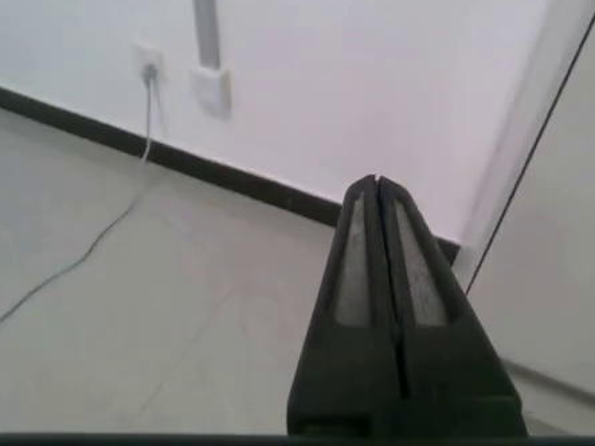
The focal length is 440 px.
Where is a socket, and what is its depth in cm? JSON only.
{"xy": [210, 78], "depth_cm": 73.8}
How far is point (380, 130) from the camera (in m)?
0.705
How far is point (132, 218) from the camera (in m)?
0.853
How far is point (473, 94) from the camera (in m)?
0.616
